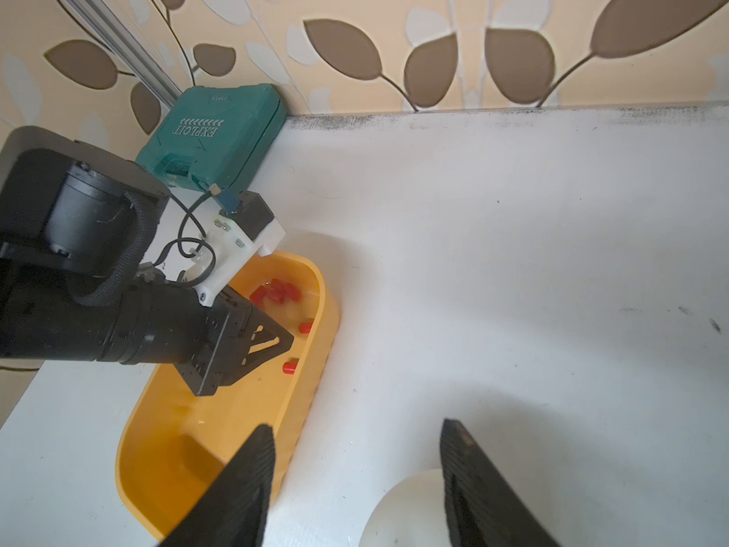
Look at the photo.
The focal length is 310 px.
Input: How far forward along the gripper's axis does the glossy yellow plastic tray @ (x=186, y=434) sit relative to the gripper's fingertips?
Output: That'd be 16.5 centimeters.
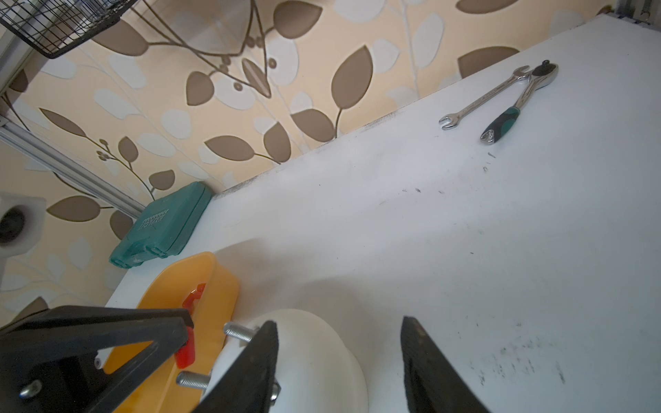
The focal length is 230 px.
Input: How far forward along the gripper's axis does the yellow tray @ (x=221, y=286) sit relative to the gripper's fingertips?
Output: That'd be 18.9 centimeters.
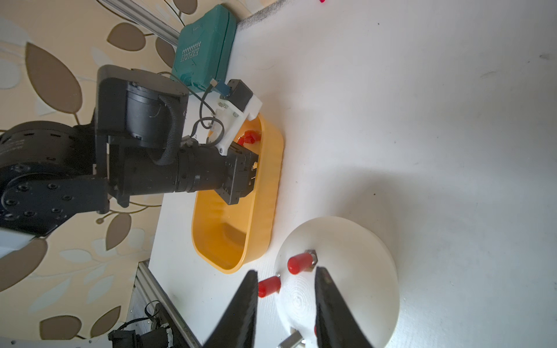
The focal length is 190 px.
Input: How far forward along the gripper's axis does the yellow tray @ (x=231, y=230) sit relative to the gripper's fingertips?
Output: That'd be 24.4 centimeters.
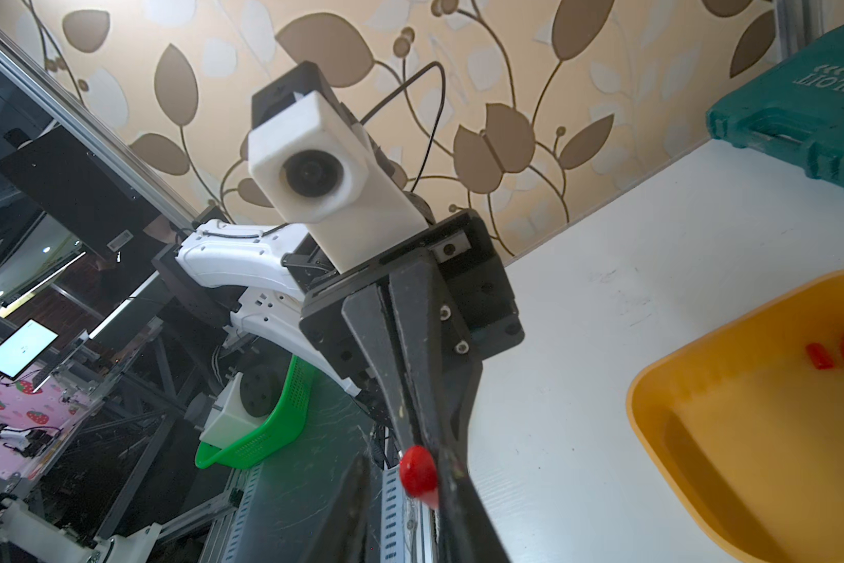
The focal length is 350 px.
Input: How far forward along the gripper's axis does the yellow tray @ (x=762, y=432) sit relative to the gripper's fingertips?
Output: That'd be 15.7 centimeters.
